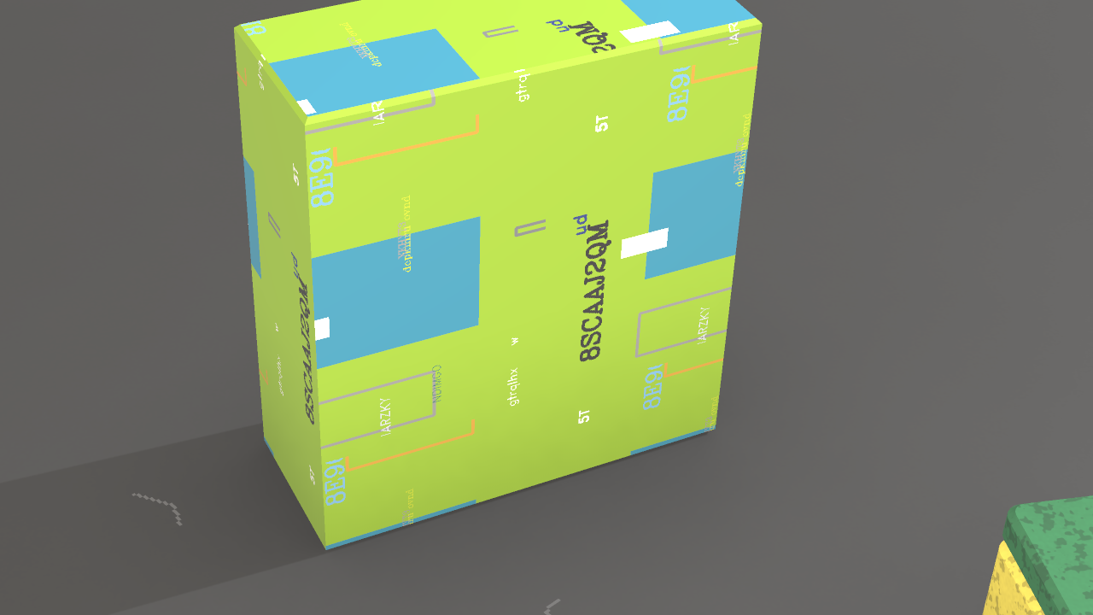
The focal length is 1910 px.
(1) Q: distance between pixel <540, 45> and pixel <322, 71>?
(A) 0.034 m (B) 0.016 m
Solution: (A) 0.034 m
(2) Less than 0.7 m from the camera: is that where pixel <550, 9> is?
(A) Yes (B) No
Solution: (A) Yes
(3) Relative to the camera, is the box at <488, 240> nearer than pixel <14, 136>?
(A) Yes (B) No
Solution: (A) Yes
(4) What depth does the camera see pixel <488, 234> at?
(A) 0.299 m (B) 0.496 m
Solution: (A) 0.299 m
